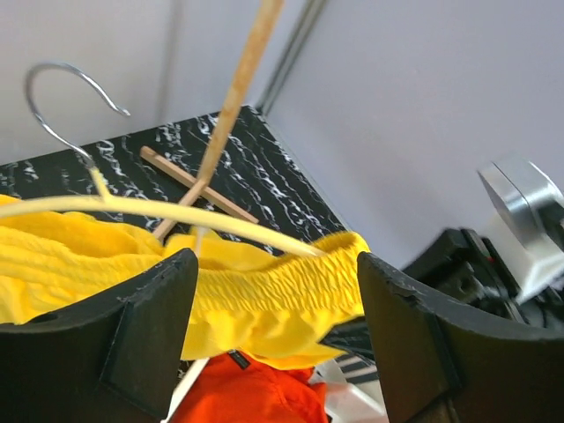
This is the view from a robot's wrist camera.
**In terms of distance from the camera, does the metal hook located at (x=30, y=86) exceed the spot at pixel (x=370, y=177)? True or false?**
False.

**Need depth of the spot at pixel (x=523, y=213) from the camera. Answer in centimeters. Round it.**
18

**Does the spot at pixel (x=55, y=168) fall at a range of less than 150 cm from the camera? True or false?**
True.

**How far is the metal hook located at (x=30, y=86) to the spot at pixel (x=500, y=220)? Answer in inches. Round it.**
24

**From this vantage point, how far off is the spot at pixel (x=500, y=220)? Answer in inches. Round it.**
8

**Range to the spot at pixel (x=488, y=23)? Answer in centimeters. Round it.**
52

